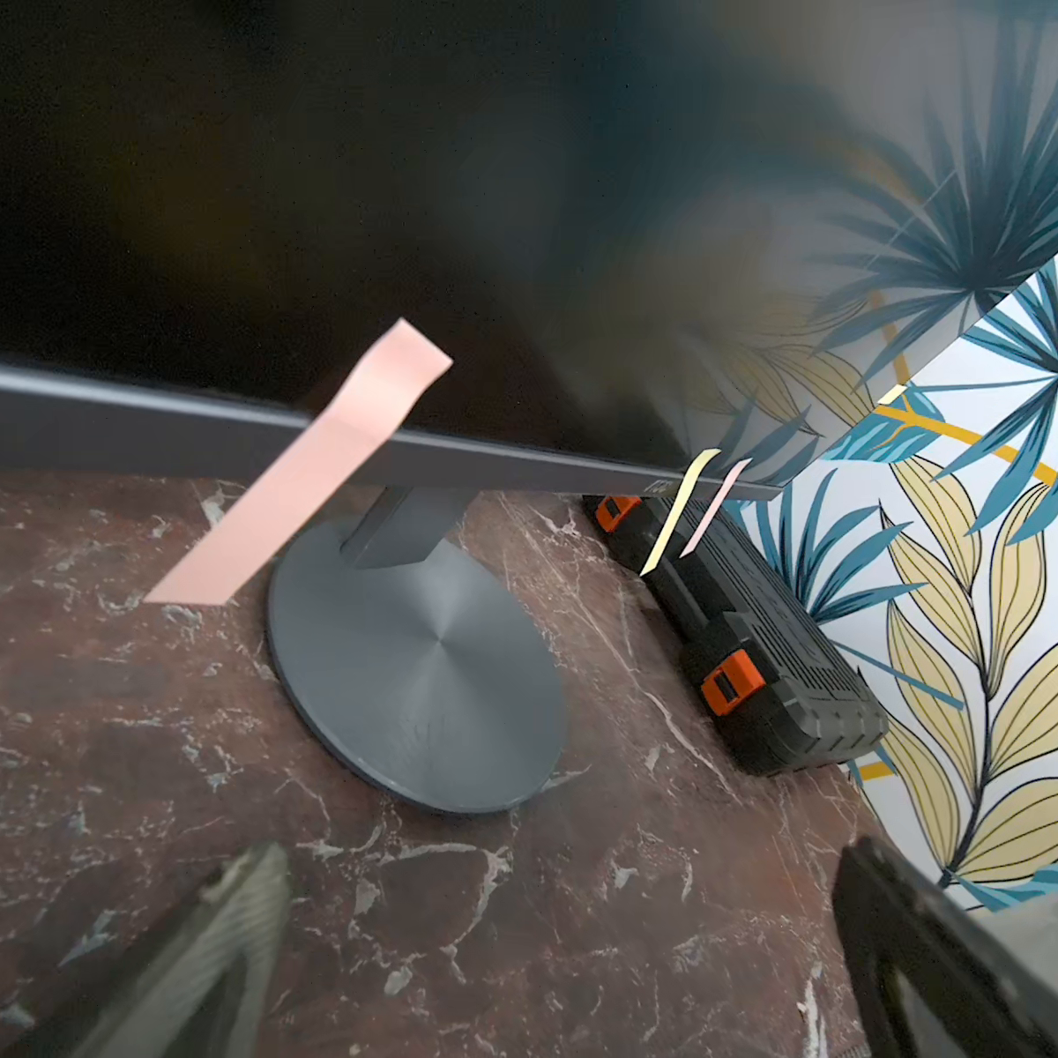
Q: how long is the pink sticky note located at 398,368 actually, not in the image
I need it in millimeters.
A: 75 mm
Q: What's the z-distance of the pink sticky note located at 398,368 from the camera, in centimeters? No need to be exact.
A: 12 cm
